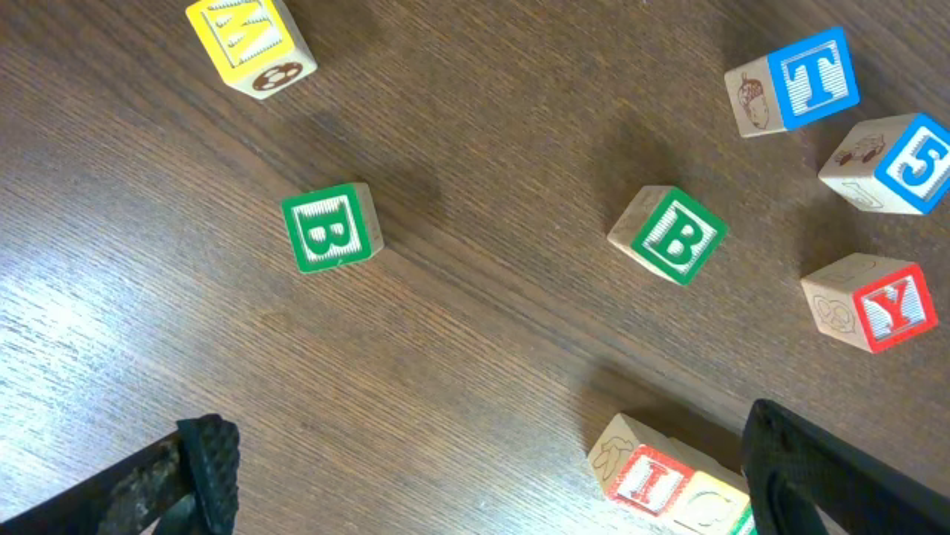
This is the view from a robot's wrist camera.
**Question:** Would a line sliding down from the top of the photo reach the block located at column 790, row 88 before the wooden cube located at column 866, row 292?
**Answer:** yes

**Question:** Ranked by vertical place in the image, with rank 1 nearest the top edge, which of the block located at column 790, row 88 or the wooden cube located at column 866, row 292 has the higher-numbered rank?
**Answer:** the wooden cube

**Question:** Which answer, left or right, is the mistaken side of the gripper where the block located at column 790, row 88 sits in the camera view?
**Answer:** left

**Question:** Suppose the picture is rotated 360 degrees. Which side of the gripper would the block located at column 790, row 88 then be on, right or left?
**Answer:** right

**Question:** Sweeping your eyes across from the left edge, would the wooden cube located at column 866, row 292 be seen after or before the midpoint?
**Answer:** after

